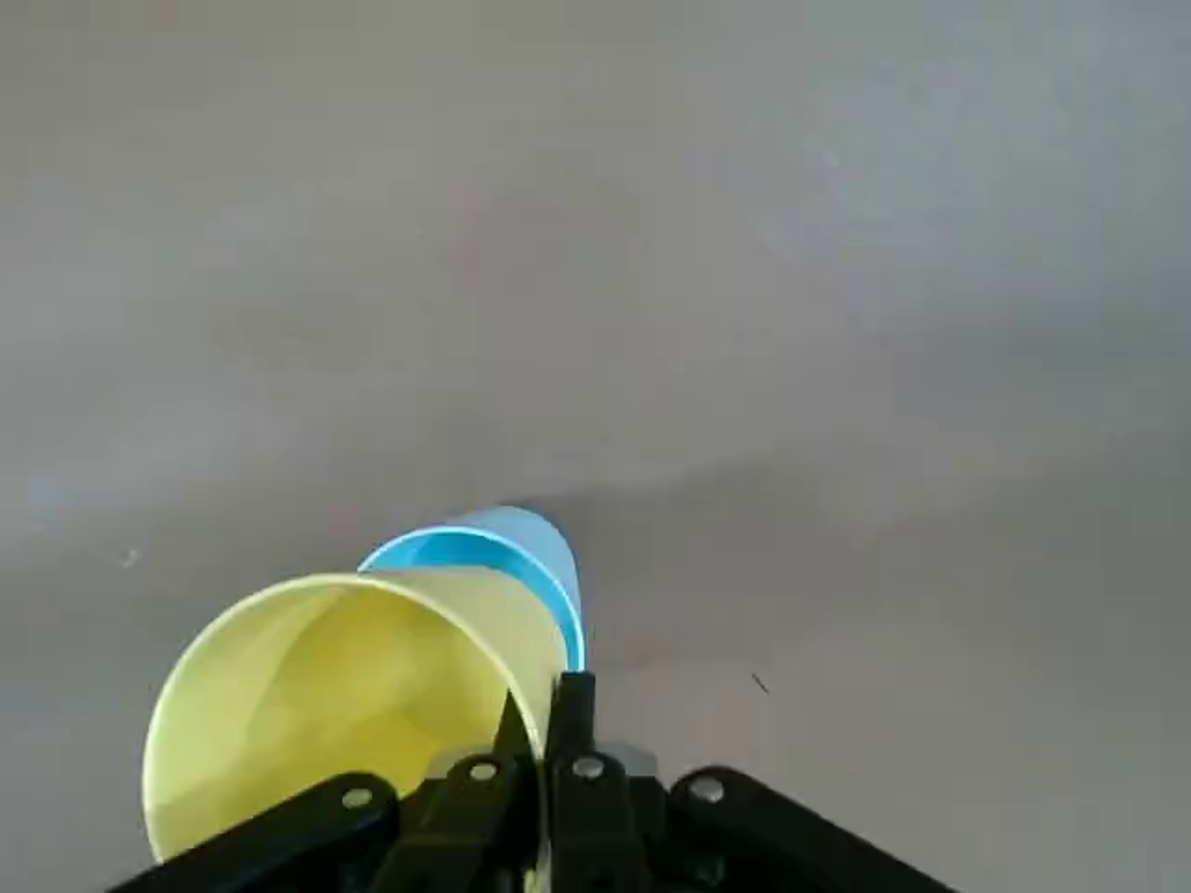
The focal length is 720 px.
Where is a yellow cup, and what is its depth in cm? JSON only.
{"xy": [332, 674], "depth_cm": 18.1}
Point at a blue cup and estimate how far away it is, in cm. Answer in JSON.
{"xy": [510, 540], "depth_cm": 22.8}
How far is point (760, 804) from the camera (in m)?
0.098
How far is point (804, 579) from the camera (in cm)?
29.3
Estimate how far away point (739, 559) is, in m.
0.294
